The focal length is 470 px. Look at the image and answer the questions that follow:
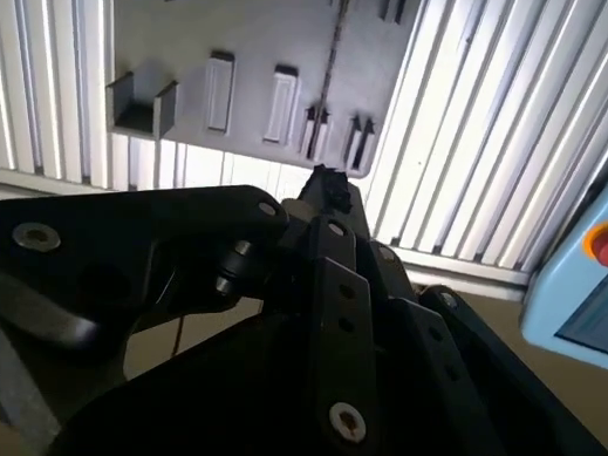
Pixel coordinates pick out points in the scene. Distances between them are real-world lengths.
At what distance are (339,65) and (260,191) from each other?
0.802ft

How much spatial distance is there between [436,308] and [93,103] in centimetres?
34.3

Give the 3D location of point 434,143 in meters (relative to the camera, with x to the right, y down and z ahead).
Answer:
(0.104, -0.068, 0.366)

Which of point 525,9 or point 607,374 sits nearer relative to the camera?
point 525,9

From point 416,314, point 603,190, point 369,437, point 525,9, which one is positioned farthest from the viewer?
point 603,190

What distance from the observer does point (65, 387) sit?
2.57 inches

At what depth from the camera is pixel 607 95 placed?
13.28 inches

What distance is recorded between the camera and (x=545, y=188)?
38.0cm

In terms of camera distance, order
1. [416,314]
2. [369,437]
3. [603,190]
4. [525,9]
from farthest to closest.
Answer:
[603,190]
[525,9]
[416,314]
[369,437]

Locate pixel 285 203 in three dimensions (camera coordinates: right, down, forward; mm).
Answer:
(-5, -7, 125)

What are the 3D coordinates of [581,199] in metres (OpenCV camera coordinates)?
(0.236, -0.024, 0.384)

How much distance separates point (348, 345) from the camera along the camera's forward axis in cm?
7.8

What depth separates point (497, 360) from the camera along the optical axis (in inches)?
3.91

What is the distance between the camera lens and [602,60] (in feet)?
1.065

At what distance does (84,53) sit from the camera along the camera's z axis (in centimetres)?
34.7

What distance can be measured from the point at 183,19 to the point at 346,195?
0.785 ft

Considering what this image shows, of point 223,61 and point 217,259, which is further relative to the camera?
point 223,61

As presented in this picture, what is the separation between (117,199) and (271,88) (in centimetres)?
27.1

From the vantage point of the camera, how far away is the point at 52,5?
1.078ft

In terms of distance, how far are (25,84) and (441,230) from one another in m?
0.361

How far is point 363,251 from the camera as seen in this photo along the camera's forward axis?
12.4cm

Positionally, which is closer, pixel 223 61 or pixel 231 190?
pixel 231 190

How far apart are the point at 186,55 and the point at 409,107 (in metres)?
0.170
